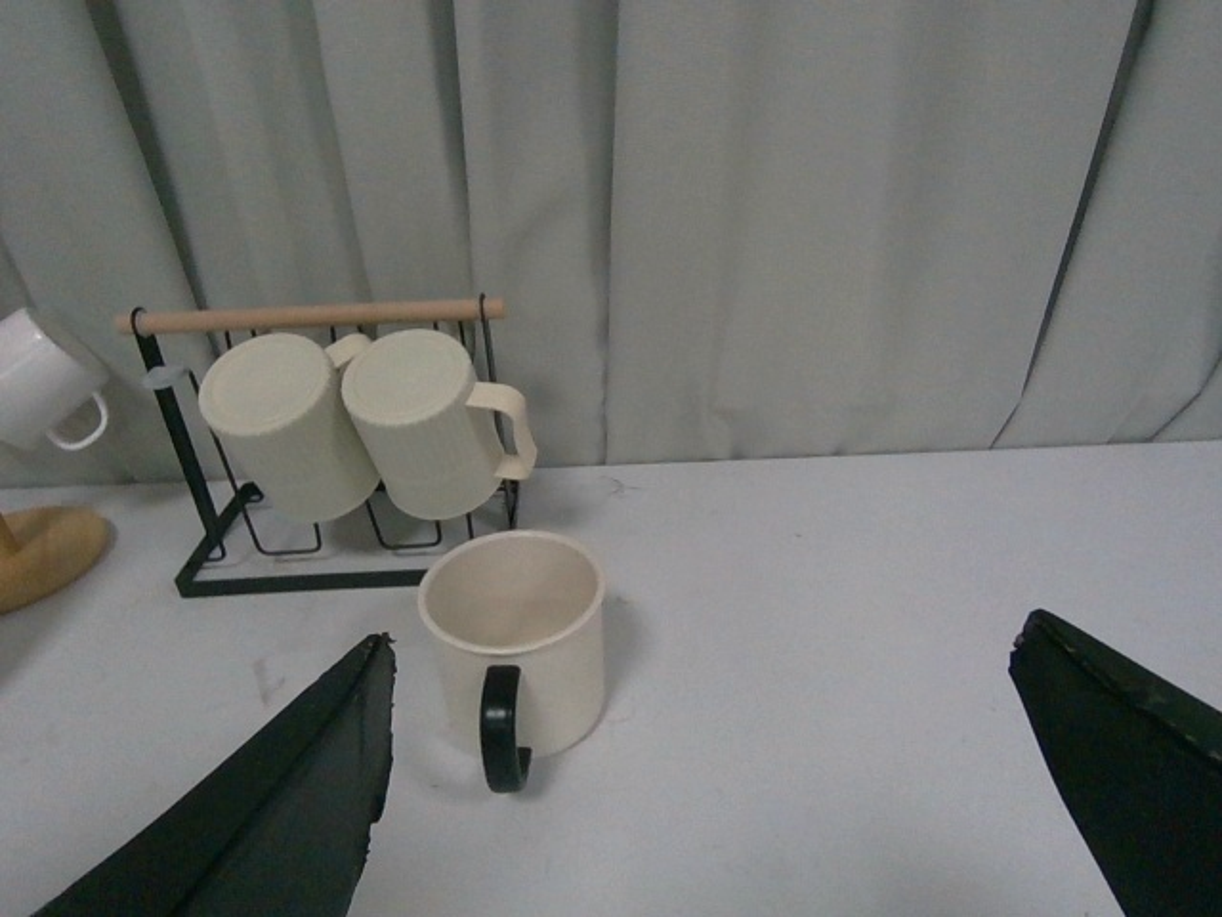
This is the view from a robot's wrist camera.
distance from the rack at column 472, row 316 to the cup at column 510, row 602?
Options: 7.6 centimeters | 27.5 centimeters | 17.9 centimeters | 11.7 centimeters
17.9 centimeters
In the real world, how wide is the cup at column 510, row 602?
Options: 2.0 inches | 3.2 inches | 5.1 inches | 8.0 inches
3.2 inches
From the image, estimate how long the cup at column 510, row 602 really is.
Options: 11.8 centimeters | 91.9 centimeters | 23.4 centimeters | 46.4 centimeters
11.8 centimeters
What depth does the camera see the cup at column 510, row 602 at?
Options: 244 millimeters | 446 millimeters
446 millimeters
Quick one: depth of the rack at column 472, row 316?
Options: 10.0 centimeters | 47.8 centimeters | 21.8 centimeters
47.8 centimeters
